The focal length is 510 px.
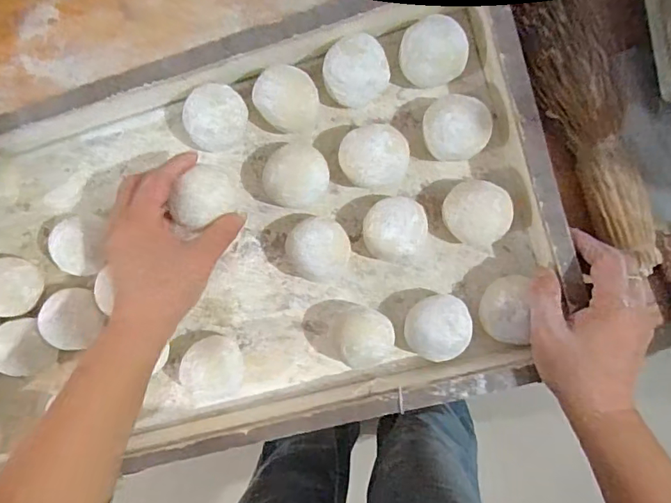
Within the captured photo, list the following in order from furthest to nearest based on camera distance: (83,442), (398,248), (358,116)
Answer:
1. (358,116)
2. (398,248)
3. (83,442)

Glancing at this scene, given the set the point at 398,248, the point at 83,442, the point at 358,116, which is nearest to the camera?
the point at 83,442

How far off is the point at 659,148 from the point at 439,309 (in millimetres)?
229

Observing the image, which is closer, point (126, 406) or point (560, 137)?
point (126, 406)

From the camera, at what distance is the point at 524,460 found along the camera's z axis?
3.970 ft

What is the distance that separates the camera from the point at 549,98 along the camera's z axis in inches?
16.71

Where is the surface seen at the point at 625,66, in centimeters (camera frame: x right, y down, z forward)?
(23.5, -15.0, 41.2)

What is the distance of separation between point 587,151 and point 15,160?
19.82 inches

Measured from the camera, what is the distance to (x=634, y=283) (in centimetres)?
37.2

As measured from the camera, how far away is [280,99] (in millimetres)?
409

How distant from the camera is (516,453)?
1216mm

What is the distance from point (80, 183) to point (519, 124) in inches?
15.56

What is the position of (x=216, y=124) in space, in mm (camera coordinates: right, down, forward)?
(-99, -105, 422)

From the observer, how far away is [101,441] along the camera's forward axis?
0.323 metres

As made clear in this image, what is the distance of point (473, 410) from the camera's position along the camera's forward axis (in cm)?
128.1

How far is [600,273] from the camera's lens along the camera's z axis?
14.57 inches

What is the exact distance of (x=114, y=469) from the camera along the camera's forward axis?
0.330 metres

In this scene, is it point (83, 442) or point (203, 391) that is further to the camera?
point (203, 391)

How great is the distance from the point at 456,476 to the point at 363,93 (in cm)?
48.5

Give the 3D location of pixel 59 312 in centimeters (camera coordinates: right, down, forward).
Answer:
(-24.6, 5.5, 45.2)

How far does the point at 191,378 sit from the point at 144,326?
0.337 ft

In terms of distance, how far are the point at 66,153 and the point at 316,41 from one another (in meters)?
0.263
